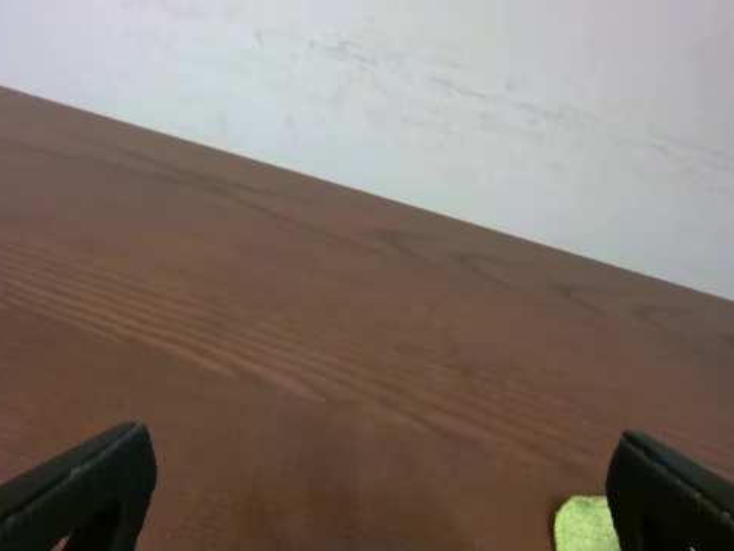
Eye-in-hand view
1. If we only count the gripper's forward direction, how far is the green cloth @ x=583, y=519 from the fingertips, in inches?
approximately 5.1 inches
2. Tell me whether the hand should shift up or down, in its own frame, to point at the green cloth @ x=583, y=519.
down
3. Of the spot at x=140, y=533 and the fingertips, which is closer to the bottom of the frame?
the spot at x=140, y=533
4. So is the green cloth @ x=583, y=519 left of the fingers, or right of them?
right
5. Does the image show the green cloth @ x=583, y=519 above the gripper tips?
no
